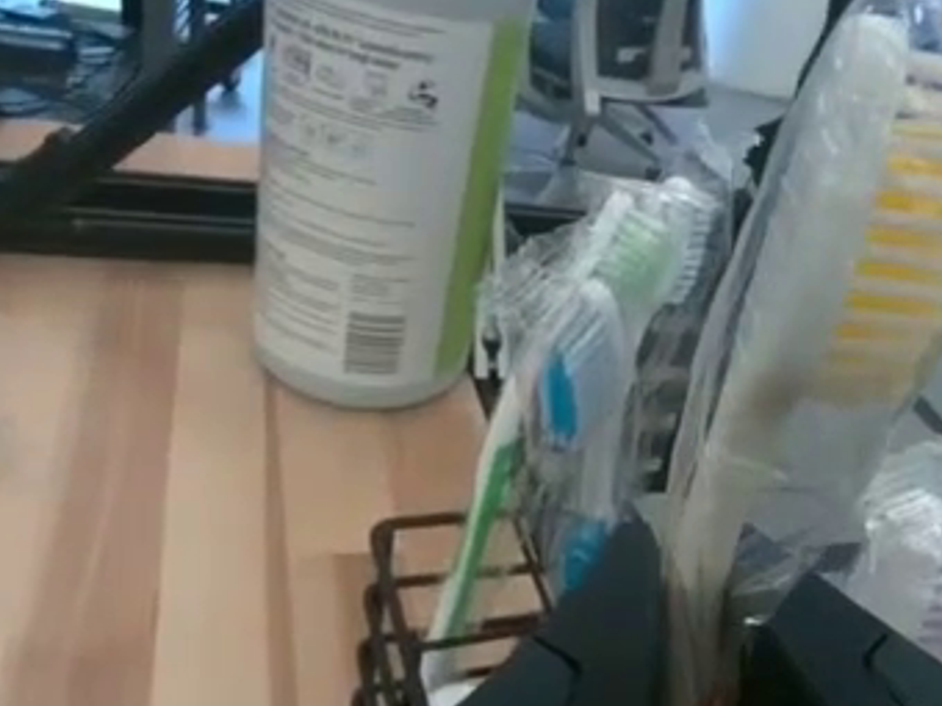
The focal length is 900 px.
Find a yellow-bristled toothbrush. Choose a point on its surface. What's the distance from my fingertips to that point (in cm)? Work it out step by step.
Where the fingertips would meet: at (687, 545), depth ≈ 11.0 cm
Yellow-bristled toothbrush: at (910, 125), depth ≈ 8.0 cm
Ahead = object depth − fingertip depth = 8.0 − 11.0 = -3.0 cm
Right of the fingertips ≈ 1.7 cm
Down from the fingertips ≈ -4.2 cm
Total distance = √(ahead² + right² + down²) = √((-3.0)² + 1.7² + (-4.2)²) = 5.4 cm
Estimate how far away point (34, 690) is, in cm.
27.4
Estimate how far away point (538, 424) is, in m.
0.168
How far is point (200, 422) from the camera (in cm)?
39.5
